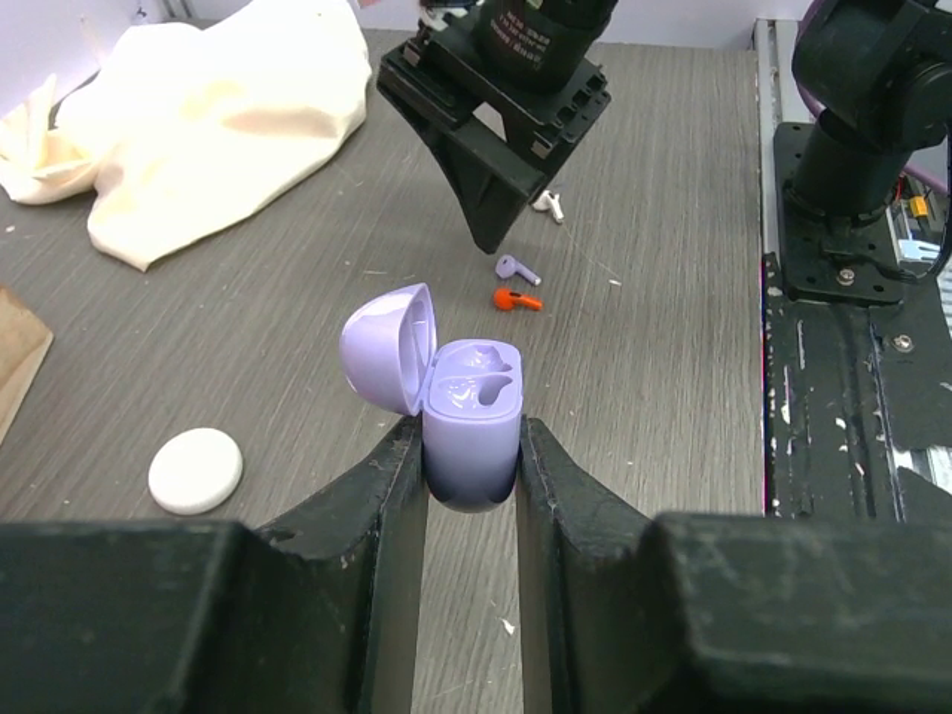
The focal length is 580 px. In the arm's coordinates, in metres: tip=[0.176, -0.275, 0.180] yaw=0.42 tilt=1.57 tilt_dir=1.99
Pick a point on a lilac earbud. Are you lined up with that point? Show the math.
Lilac earbud: pixel (507, 267)
Where the gripper would land if lowered straight down: (467, 425)
Error right in the image ~ 0.008 m
Error up in the image ~ 0.224 m
Image right, in the arm's axes = (cos(yaw), sin(yaw)) = (cos(0.42), sin(0.42)) = (0.913, 0.408)
Image up, in the arm's axes = (-sin(yaw), cos(yaw)) = (-0.408, 0.913)
Move = error right * image right + error up * image up = 0.008 * (0.913, 0.408) + 0.224 * (-0.408, 0.913) = (-0.084, 0.208) m
Goal = tip + move = (0.176, -0.275) + (-0.084, 0.208) = (0.092, -0.067) m
Distance to move = sqrt((-0.084)**2 + 0.208**2) = 0.224 m
Lined up (within 0.02 m)? 0.224 >= 0.02, so no
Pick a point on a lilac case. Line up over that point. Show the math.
Lilac case: pixel (464, 383)
Where the gripper would land if lowered straight down: (467, 425)
Error right in the image ~ 0.003 m
Error up in the image ~ -0.009 m, ignoring height (the point only appears above the landing spot because of the viewpoint)
Image right, in the arm's axes = (cos(yaw), sin(yaw)) = (cos(0.42), sin(0.42)) = (0.913, 0.408)
Image up, in the arm's axes = (-sin(yaw), cos(yaw)) = (-0.408, 0.913)
Move = error right * image right + error up * image up = 0.003 * (0.913, 0.408) + (-0.009) * (-0.408, 0.913) = (0.006, -0.007) m
Goal = tip + move = (0.176, -0.275) + (0.006, -0.007) = (0.182, -0.282) m
Distance to move = sqrt(0.006**2 + (-0.007)**2) = 0.009 m
Lined up to begin with (within 0.02 m)? 0.009 < 0.02, so yes
